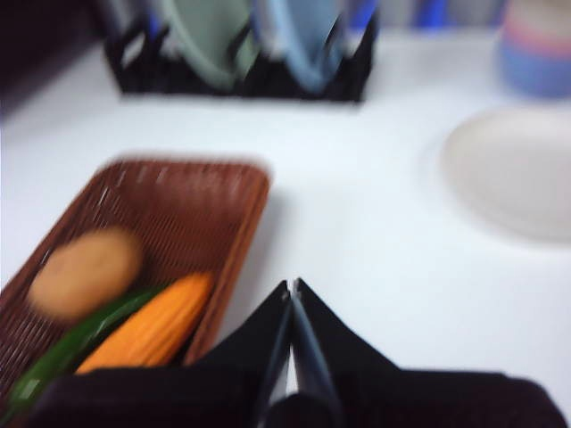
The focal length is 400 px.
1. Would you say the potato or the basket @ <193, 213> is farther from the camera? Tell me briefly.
The basket.
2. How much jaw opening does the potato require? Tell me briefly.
Maybe 0.060 m.
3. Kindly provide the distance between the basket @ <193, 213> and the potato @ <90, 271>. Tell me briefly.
Approximately 0.139 m.
